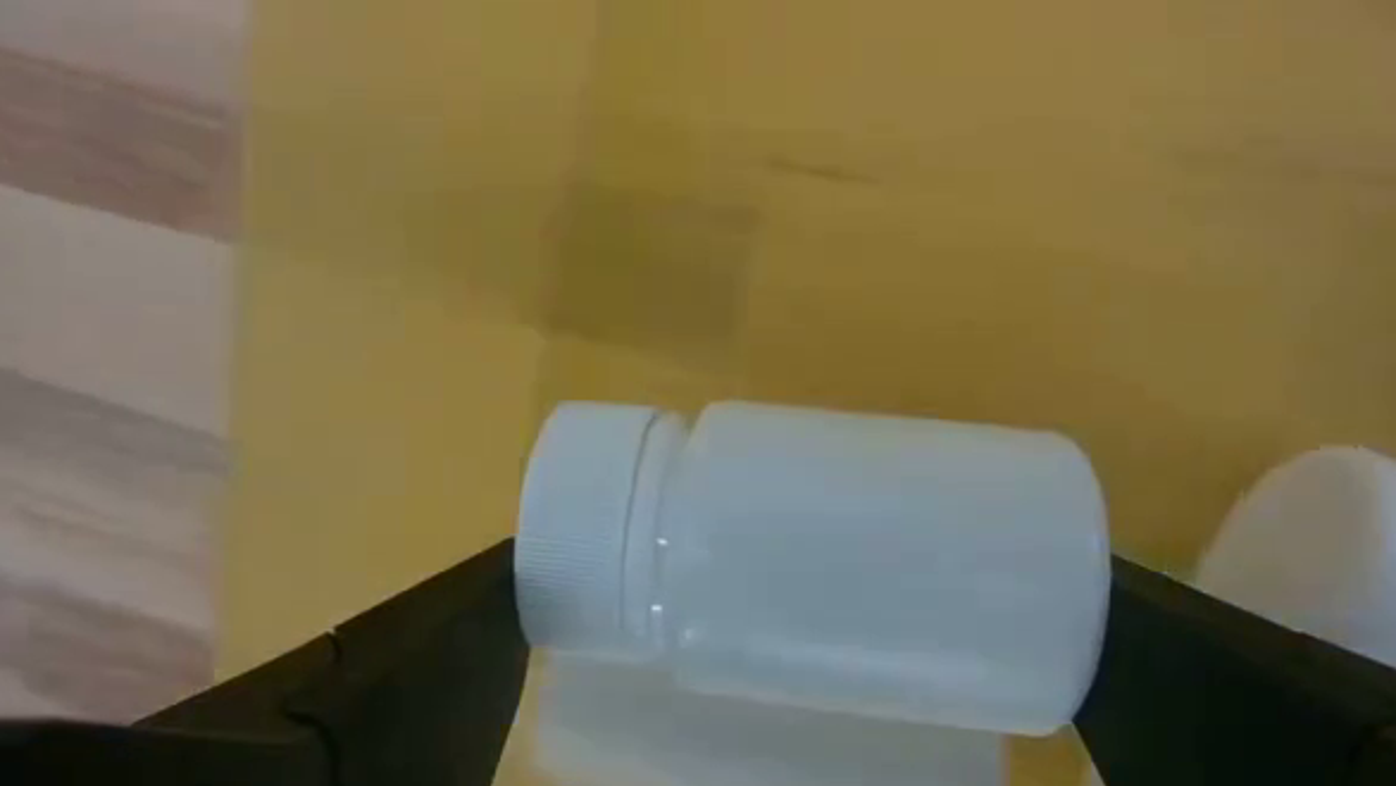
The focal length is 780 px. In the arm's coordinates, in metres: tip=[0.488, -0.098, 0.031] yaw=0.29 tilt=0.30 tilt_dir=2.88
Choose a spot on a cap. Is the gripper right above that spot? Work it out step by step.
Cap: at (572, 553)
Going straight down, the gripper lands at: (788, 564)
Error right in the image ≈ -0.023 m
Error up in the image ≈ 0.008 m
Image right, in the arm's axes = (cos(yaw), sin(yaw)) = (cos(0.29), sin(0.29)) = (0.958, 0.286)
Image up, in the arm's axes = (-sin(yaw), cos(yaw)) = (-0.286, 0.958)
Move = error right × image right + error up × image up = -0.023 × (0.958, 0.286) + 0.008 × (-0.286, 0.958) = (-0.024, 0.001) m
New position = tip + move = (0.488, -0.098) + (-0.024, 0.001) = (0.464, -0.097) m
Length of the move = √((-0.024)² + 0.001²) = 0.024 m
Lined up (within 0.02 m)? 0.024 ≥ 0.02, so no
